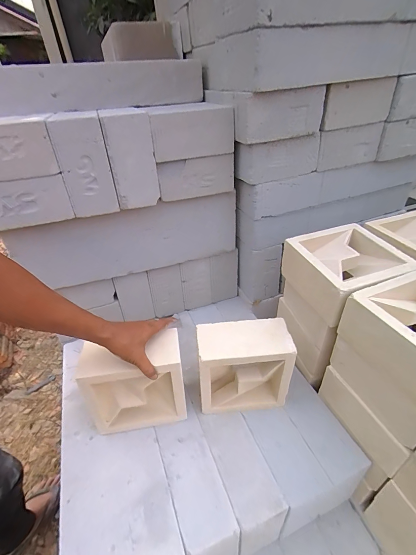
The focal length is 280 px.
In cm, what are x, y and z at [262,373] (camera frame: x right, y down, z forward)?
(11.7, 20.4, 60.7)

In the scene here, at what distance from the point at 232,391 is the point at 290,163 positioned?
56.6cm

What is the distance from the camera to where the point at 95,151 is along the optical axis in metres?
0.575

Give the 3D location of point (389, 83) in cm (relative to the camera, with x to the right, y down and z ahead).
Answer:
(42.2, -45.1, 66.3)

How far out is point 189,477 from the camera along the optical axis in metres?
0.555

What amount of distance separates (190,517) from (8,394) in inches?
47.09

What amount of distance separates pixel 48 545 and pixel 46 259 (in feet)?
2.966

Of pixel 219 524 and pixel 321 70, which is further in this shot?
pixel 321 70

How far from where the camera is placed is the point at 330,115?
0.662 meters

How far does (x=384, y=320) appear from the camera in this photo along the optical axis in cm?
45.1

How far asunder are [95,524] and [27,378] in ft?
3.693

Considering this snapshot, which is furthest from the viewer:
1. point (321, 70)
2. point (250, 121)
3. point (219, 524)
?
point (321, 70)

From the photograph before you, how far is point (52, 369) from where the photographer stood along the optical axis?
57.16 inches

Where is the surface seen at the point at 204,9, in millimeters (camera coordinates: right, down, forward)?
(-7, -598, 636)

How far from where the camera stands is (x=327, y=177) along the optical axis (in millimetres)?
771

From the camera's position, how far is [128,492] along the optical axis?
21.27 inches

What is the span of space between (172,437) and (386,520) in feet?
1.493

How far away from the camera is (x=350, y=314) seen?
1.660 feet

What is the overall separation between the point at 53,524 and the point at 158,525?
693 millimetres

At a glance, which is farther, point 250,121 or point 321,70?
point 321,70

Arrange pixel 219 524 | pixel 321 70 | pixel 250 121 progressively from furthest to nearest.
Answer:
pixel 321 70 > pixel 250 121 > pixel 219 524

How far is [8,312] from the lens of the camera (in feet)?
1.214
